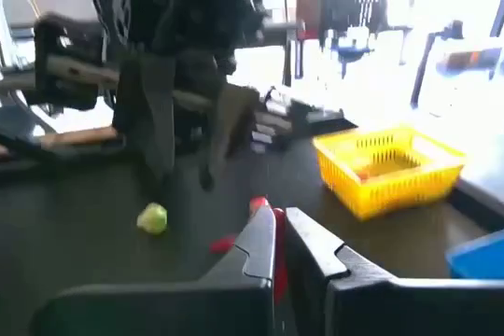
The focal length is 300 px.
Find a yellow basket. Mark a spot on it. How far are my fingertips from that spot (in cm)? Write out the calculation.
Where the fingertips would meet: at (285, 220), depth ≈ 10.9 cm
Yellow basket: at (384, 187), depth ≈ 32.1 cm
Ahead = object depth - fingertip depth = 32.1 - 10.9 = 21.2 cm
Right of the fingertips ≈ 12.5 cm
Down from the fingertips ≈ 0.1 cm
Distance = √(ahead² + right² + down²) = √(21.2² + 12.5² + 0.1²) = 24.6 cm
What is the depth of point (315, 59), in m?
3.52
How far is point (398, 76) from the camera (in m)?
3.60
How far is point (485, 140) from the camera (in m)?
2.43
